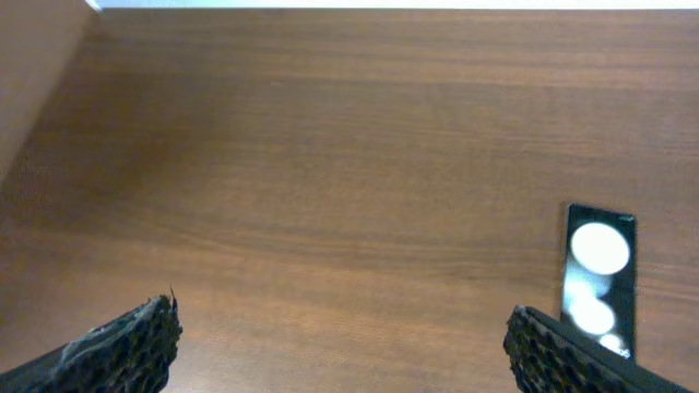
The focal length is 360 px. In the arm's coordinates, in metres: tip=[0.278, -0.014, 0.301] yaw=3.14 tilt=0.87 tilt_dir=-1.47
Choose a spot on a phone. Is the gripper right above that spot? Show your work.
Phone: pixel (597, 296)
Spot straight below the gripper: (382, 343)
Gap right in the image ≈ 0.228 m
Gap up in the image ≈ 0.046 m
Image right, in the arm's axes = (cos(yaw), sin(yaw)) = (cos(3.14), sin(3.14)) = (-1.000, 0.002)
Image up, in the arm's axes = (-sin(yaw), cos(yaw)) = (-0.002, -1.000)
Move = gap right × image right + gap up × image up = 0.228 × (-1.000, 0.002) + 0.046 × (-0.002, -1.000) = (-0.228, -0.046) m
Target = tip + move = (0.278, -0.014) + (-0.228, -0.046) = (0.050, -0.060) m
Length of the move = √((-0.228)² + (-0.046)²) = 0.233 m
Lined up (within 0.02 m)? 0.233 ≥ 0.02, so no
